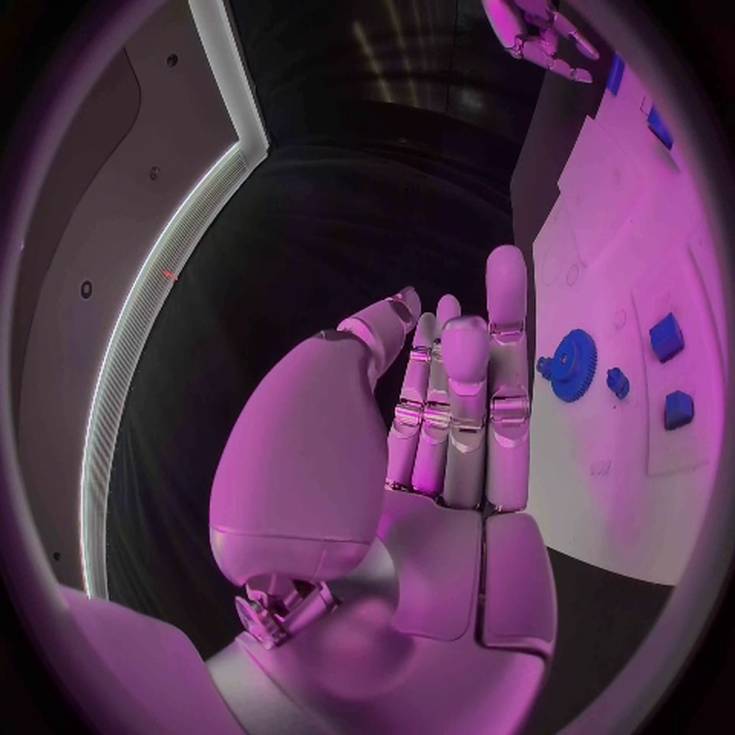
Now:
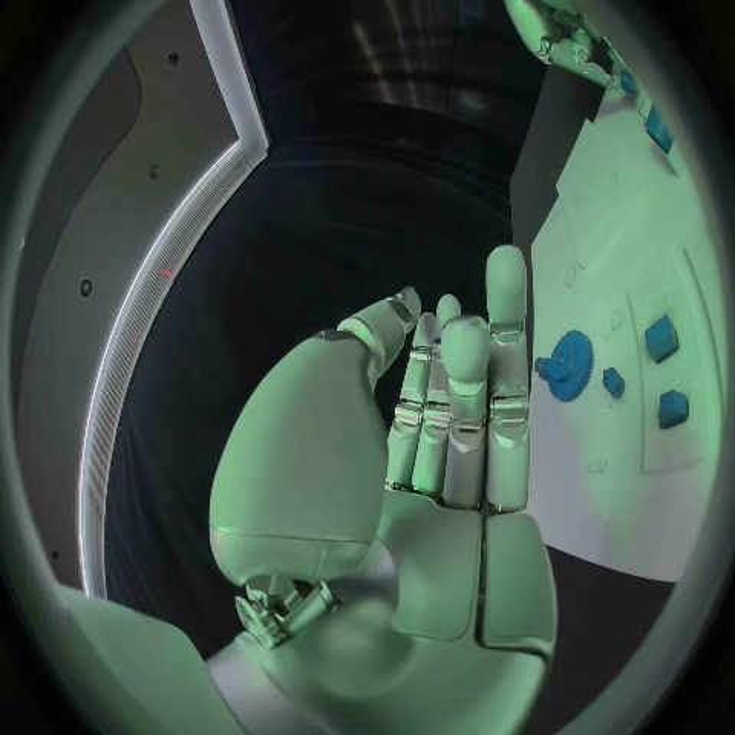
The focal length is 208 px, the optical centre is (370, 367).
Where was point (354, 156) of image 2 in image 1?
[354, 156]
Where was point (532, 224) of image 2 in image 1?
[533, 222]
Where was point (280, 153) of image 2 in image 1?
[280, 153]
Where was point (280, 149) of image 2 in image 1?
[280, 149]
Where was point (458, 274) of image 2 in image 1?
[460, 272]
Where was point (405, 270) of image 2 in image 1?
[405, 268]
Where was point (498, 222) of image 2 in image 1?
[499, 220]
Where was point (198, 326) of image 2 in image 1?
[199, 327]
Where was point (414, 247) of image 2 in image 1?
[415, 246]
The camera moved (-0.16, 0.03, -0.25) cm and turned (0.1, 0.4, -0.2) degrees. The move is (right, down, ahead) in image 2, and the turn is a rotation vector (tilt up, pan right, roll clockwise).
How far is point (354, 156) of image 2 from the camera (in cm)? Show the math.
In image 1: (354, 156)
Lens distortion: small
Corrected for the turn = (354, 156) rotated by (-0.1, -0.4, 0.2) degrees = (353, 157)
Shift in x = 353 - 354 = -1 px, too small to triangulate
Depth: about 99.5 cm
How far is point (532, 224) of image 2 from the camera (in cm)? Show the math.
In image 1: (533, 222)
Lens distortion: too large to triangulate
Depth: about 30.3 cm
